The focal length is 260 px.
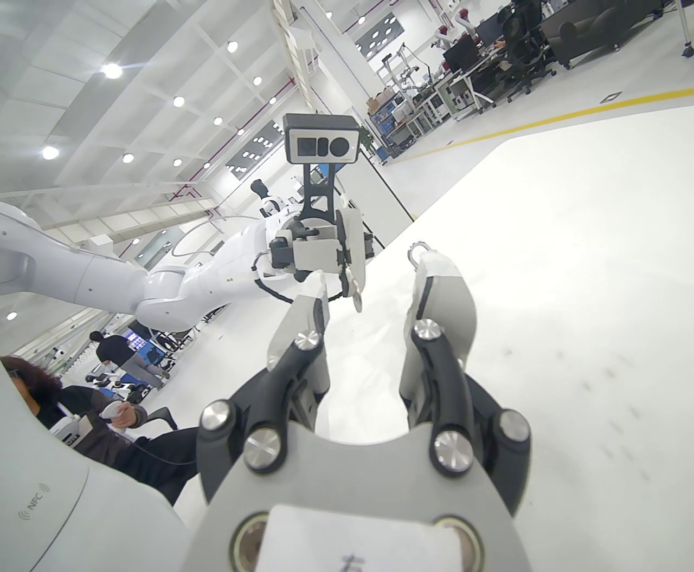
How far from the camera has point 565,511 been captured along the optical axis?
0.400ft

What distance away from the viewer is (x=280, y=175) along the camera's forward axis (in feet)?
19.814

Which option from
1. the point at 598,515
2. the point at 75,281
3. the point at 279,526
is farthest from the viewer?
the point at 75,281

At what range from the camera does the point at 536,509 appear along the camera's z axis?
0.431ft

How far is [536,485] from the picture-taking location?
0.141 metres

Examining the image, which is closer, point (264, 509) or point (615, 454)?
point (264, 509)

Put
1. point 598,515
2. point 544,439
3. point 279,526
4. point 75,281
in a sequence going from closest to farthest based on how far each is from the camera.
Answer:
point 279,526 → point 598,515 → point 544,439 → point 75,281

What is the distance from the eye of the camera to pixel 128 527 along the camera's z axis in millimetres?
254

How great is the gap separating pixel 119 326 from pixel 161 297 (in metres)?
6.493

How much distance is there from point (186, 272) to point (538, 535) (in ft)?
1.808

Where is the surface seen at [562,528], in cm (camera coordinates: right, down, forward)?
(11.2, 13.7, 11.7)

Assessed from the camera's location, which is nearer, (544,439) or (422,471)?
(422,471)

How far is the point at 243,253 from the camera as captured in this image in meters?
0.407

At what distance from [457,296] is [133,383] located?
6313mm

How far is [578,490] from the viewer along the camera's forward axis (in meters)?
0.125

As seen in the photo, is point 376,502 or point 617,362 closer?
point 376,502

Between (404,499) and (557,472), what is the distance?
0.513 feet

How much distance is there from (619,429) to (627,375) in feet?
0.117

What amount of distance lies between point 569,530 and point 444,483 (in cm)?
14.1

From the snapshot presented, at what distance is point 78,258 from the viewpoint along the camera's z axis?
0.408m

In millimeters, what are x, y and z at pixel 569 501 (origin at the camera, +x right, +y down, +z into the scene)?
(120, 127, 124)

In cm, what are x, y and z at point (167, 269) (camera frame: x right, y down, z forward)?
(-33.9, 0.0, 47.0)

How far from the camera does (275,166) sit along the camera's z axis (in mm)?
6012
